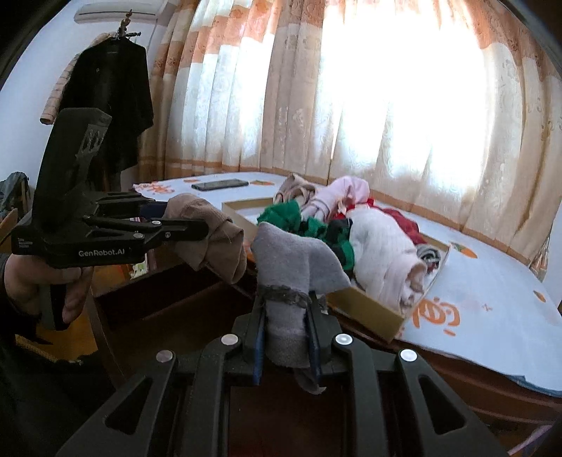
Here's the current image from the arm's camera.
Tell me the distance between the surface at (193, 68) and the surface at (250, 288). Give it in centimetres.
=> 143.7
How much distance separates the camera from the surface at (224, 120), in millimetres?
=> 898
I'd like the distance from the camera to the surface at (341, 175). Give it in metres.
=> 0.720
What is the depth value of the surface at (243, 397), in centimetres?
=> 22.4
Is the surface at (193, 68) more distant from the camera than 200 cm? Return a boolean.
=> false
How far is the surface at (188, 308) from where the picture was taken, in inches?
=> 14.1
